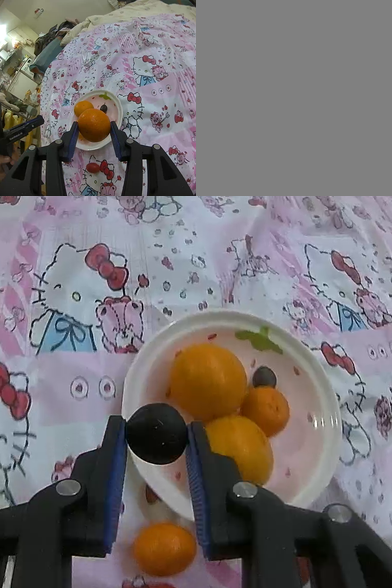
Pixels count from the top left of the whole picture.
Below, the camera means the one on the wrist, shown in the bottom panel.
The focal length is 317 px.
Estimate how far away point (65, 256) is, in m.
0.306
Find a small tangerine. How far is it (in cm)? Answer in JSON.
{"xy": [266, 411], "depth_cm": 24.1}
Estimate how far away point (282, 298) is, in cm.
32.8
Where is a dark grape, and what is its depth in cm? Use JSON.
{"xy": [265, 375], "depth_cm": 27.6}
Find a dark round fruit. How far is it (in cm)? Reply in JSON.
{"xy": [157, 433], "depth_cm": 10.9}
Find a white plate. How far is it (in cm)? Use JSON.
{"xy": [317, 467], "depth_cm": 23.4}
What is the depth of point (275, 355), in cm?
29.4
